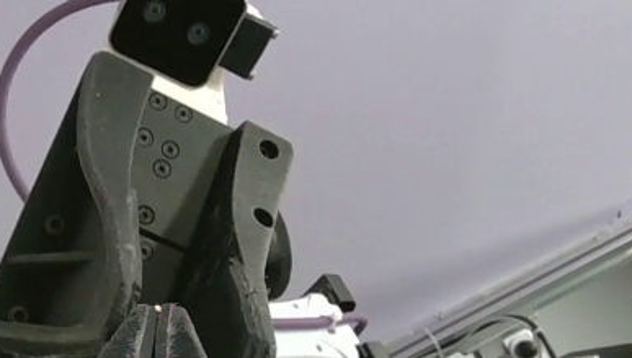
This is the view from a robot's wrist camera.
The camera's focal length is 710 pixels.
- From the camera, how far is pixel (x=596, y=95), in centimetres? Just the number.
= 85.1
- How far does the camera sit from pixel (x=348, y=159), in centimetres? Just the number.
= 79.8
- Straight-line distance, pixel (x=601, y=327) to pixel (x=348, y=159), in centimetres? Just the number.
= 303.9
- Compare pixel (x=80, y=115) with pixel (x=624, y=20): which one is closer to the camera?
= pixel (x=80, y=115)
